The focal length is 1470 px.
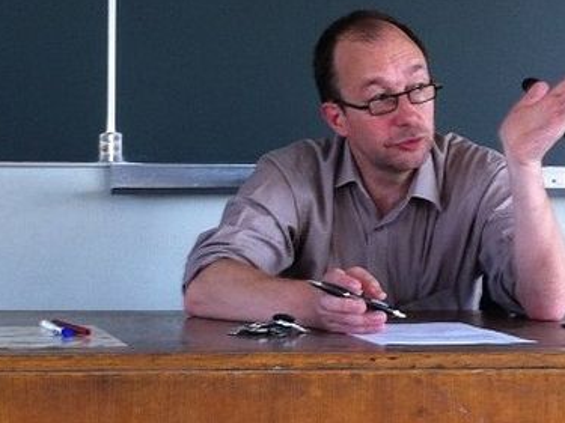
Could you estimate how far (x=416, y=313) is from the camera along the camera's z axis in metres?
2.62

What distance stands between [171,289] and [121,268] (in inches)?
4.9

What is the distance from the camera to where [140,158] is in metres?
3.34

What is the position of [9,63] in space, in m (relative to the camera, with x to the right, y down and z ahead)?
(-0.61, -0.33, 3.29)

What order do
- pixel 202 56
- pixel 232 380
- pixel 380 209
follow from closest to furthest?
pixel 232 380 < pixel 380 209 < pixel 202 56

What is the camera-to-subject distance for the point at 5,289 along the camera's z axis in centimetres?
338

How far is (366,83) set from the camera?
2817 millimetres

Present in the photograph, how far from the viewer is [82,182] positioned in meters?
3.36

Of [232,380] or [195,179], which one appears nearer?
[232,380]

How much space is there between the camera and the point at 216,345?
6.33 ft

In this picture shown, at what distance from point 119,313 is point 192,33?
3.11ft

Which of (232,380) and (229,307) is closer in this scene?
(232,380)

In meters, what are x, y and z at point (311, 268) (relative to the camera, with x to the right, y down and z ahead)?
(0.06, 0.11, 2.83)

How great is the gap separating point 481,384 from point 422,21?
5.65 feet

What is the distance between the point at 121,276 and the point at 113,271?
20 millimetres

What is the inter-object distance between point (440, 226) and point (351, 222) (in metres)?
0.17

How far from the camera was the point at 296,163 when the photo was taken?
9.37 ft

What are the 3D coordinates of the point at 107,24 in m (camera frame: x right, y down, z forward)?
(-0.39, -0.42, 3.31)

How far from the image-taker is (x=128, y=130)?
332 centimetres

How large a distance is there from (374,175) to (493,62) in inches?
28.4

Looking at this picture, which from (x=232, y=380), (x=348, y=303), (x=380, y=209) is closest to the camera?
(x=232, y=380)

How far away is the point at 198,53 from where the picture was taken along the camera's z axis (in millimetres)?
3348
